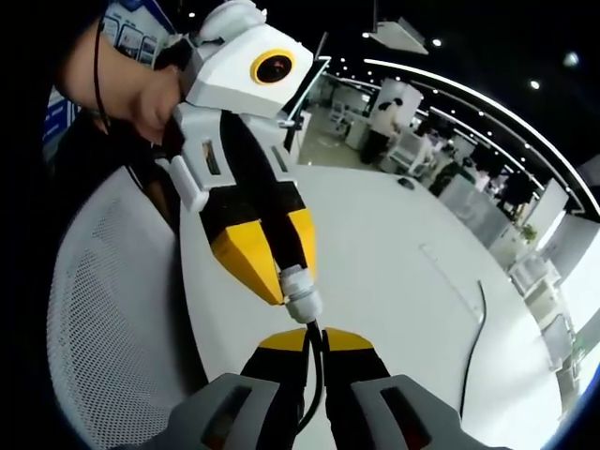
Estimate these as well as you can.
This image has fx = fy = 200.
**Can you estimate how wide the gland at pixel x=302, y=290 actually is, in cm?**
Close to 1.8 cm.

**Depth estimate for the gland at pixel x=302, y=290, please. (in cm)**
Around 10.3 cm.

